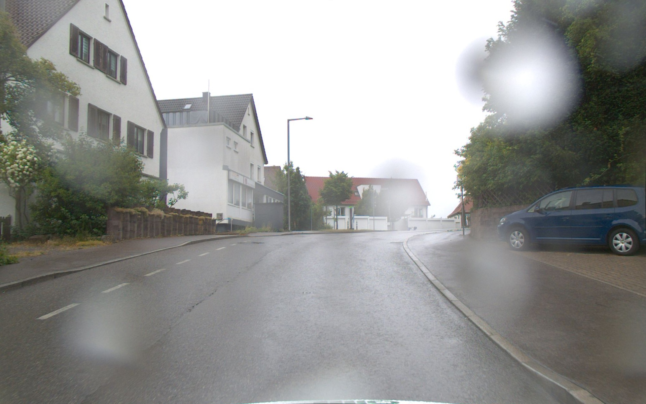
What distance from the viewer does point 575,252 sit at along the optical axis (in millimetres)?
13619

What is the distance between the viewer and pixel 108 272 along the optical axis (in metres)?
10.6

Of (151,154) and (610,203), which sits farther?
(151,154)

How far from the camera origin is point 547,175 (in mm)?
16245

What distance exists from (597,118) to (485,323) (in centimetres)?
1006

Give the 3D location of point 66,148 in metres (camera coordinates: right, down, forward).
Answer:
(-10.14, -1.85, 21.04)

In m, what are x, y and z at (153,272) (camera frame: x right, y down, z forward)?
(-3.53, 1.42, 10.98)

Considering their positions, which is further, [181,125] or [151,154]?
[181,125]

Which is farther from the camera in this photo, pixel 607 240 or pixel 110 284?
pixel 607 240

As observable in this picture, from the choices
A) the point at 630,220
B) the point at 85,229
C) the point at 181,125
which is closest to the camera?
the point at 630,220

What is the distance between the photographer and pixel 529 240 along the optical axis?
14.3 meters

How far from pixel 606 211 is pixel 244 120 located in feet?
116

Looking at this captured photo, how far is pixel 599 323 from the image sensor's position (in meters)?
6.28

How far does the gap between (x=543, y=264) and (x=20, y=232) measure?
53.0 ft

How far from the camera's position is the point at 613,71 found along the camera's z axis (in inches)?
548

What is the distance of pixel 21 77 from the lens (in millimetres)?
10646

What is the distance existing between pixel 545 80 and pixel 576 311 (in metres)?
9.95

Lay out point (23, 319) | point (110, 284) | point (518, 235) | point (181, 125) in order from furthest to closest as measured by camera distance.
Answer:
point (181, 125)
point (518, 235)
point (110, 284)
point (23, 319)

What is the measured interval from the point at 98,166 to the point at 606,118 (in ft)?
50.9

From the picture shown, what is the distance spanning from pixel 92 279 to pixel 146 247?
6.58 meters

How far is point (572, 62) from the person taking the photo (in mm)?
14658

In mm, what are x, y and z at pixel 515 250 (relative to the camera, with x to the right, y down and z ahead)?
(4990, 1318, 14456)

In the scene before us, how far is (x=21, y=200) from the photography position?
18.6m
